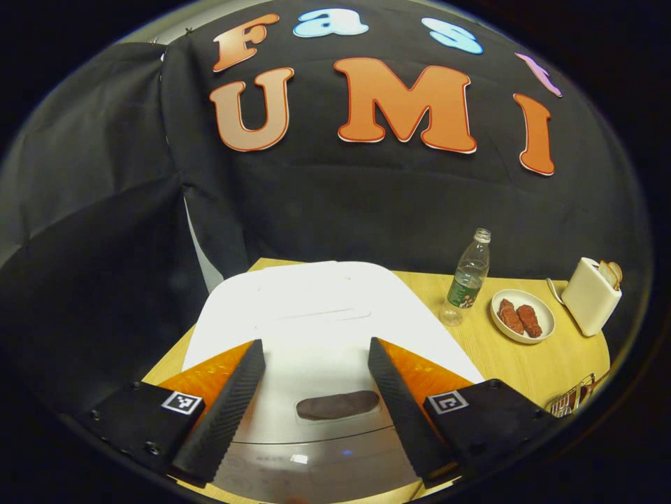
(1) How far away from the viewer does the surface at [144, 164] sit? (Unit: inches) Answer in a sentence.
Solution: Measured from the camera, the surface at [144, 164] is 19.4 inches away.
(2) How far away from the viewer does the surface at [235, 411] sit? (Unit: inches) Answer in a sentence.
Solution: Measured from the camera, the surface at [235, 411] is 2.9 inches away.
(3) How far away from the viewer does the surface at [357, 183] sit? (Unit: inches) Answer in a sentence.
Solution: Measured from the camera, the surface at [357, 183] is 22.0 inches away.
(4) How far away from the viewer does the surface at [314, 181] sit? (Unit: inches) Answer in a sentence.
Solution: Measured from the camera, the surface at [314, 181] is 23.1 inches away.
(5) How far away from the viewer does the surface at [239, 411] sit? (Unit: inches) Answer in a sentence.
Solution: Measured from the camera, the surface at [239, 411] is 3.1 inches away.
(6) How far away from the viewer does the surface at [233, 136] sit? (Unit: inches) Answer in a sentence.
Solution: Measured from the camera, the surface at [233, 136] is 22.3 inches away.
